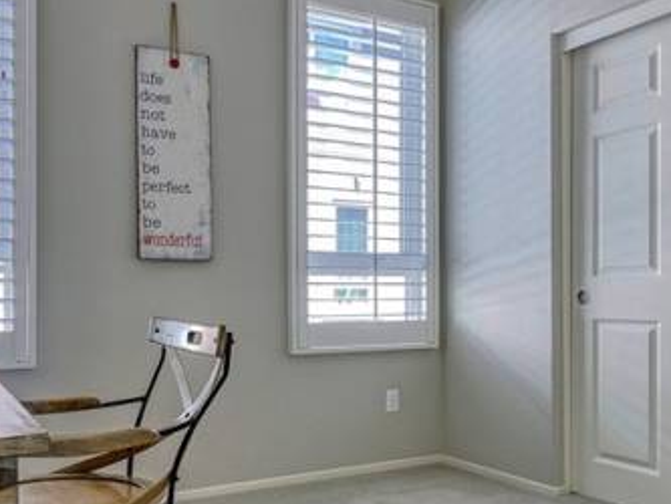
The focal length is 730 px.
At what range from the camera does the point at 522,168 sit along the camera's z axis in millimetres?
3635

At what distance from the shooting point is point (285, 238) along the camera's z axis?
368 cm

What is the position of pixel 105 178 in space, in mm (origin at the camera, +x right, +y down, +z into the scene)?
(-1008, -315, 3263)

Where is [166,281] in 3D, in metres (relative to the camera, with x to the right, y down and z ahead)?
(-0.77, 0.14, 3.36)

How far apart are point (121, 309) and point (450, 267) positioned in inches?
71.1

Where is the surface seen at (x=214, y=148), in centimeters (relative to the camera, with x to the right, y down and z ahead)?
(-57, -48, 353)

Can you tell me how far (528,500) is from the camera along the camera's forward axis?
3.28 meters

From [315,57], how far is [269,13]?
31cm

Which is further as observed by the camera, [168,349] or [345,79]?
[345,79]

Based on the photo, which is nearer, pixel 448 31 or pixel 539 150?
pixel 539 150

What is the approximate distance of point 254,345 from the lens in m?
3.57

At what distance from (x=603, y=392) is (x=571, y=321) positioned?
360 millimetres

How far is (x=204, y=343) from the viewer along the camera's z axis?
1.84 m

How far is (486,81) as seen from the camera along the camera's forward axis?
154 inches

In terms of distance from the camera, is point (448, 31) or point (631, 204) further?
point (448, 31)

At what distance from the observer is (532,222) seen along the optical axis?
355 centimetres

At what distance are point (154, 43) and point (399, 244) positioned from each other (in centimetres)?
160

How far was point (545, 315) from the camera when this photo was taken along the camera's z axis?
11.3 feet

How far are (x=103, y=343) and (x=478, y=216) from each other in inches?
78.5

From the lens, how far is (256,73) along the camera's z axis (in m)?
3.67

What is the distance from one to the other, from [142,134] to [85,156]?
0.27m

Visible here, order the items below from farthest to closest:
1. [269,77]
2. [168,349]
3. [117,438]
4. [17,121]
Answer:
[269,77], [17,121], [168,349], [117,438]

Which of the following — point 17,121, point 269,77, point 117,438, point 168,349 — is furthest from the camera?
point 269,77
